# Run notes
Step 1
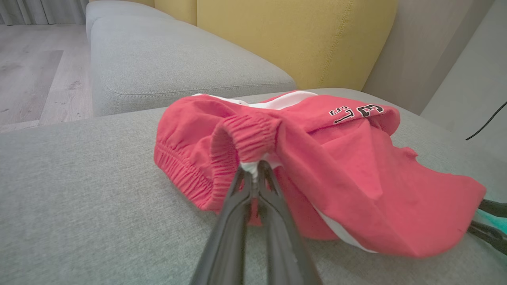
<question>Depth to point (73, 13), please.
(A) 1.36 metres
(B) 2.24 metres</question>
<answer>(B)</answer>
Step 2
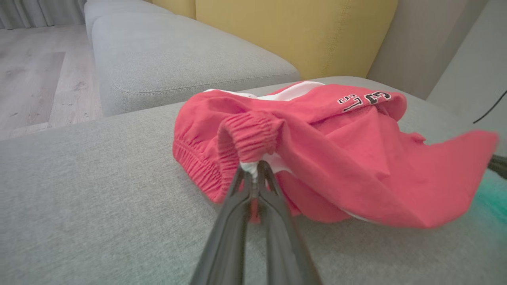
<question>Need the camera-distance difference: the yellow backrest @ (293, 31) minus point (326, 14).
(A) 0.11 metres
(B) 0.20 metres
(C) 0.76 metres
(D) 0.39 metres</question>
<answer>(A)</answer>
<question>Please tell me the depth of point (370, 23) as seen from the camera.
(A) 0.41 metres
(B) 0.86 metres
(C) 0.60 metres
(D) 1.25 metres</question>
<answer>(C)</answer>
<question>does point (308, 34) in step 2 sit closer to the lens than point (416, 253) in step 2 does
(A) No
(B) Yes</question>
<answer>(A)</answer>
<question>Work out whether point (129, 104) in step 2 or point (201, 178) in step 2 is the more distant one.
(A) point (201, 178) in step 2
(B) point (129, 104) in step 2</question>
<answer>(B)</answer>
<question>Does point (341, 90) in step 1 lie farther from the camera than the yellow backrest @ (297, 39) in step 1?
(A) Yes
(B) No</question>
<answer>(B)</answer>
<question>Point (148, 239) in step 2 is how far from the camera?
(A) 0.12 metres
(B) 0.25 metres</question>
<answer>(A)</answer>
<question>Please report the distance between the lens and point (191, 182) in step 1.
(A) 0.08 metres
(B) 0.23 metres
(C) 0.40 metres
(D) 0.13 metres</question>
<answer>(D)</answer>
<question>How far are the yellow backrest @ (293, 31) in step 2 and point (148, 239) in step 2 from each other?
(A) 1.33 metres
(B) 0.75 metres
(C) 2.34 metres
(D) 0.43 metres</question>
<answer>(B)</answer>
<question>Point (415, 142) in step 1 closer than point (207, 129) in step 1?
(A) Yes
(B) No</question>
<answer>(B)</answer>
